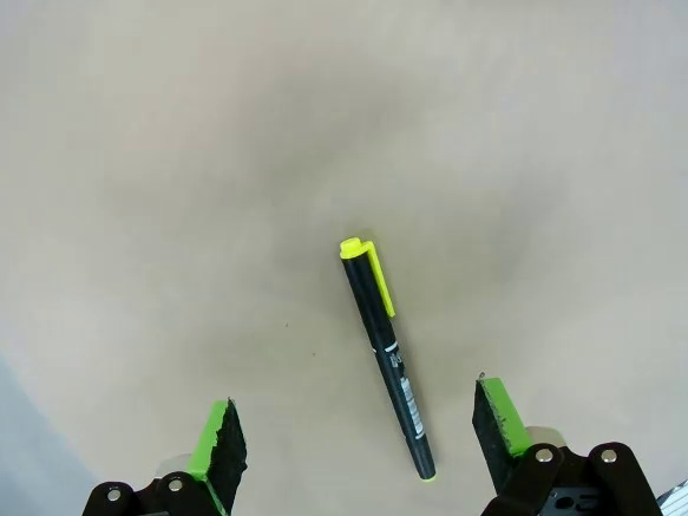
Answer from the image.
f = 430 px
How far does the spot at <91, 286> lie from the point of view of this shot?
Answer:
7.6 in
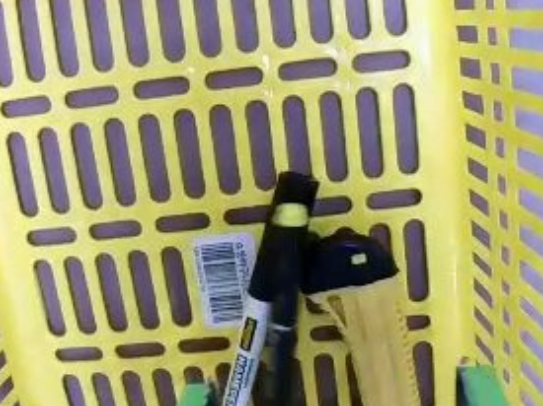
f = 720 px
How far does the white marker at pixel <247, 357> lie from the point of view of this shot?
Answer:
11.1 in
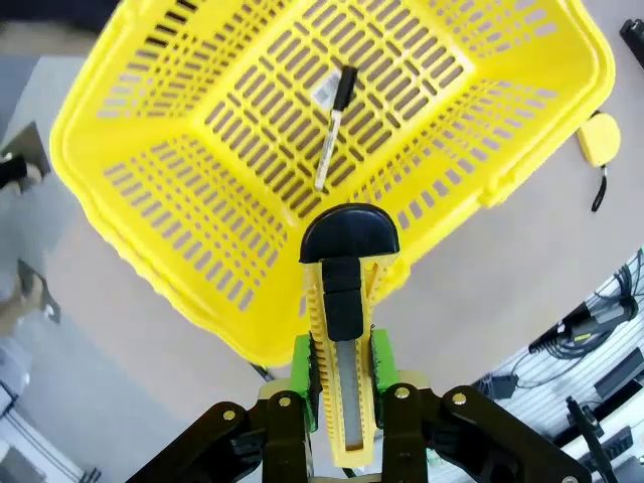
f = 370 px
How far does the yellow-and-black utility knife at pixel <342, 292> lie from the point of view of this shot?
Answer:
4.9 in
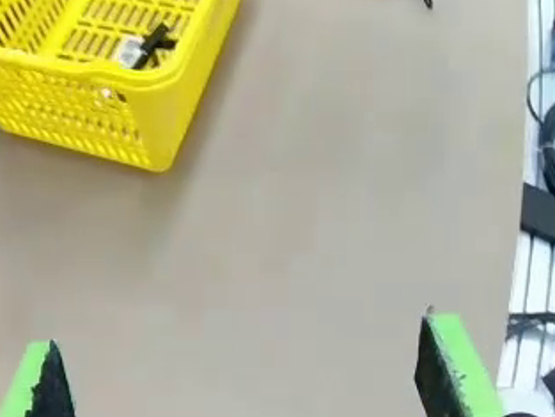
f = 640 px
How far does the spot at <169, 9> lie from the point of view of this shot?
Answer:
27.8 in
